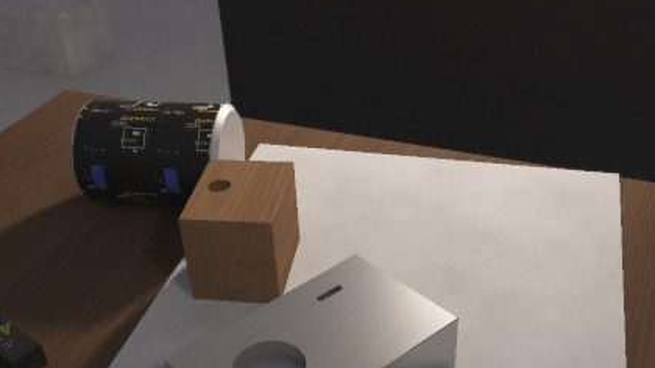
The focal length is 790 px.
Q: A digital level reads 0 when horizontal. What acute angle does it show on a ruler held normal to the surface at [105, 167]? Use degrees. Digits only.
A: 12
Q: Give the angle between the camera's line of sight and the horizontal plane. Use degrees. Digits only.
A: 31
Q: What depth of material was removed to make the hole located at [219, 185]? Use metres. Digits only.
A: 0.006
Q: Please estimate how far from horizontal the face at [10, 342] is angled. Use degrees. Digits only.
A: 0
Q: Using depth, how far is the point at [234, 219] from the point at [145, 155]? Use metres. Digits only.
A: 0.117
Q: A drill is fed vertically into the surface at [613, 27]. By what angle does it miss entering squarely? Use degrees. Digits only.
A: 90
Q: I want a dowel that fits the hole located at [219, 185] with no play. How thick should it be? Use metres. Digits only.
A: 0.014
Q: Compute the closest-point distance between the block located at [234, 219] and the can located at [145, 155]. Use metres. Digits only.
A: 0.008
